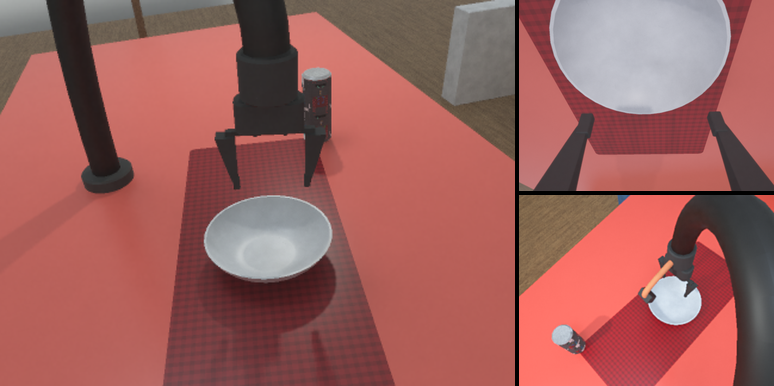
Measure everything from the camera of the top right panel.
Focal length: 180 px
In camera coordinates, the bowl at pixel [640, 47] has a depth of 0.209 meters.
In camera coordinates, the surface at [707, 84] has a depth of 0.201 meters.
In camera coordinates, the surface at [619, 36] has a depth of 0.200 meters.
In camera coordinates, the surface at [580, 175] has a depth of 0.507 meters.
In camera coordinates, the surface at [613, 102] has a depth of 0.233 meters.
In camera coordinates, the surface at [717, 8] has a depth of 0.146 meters.
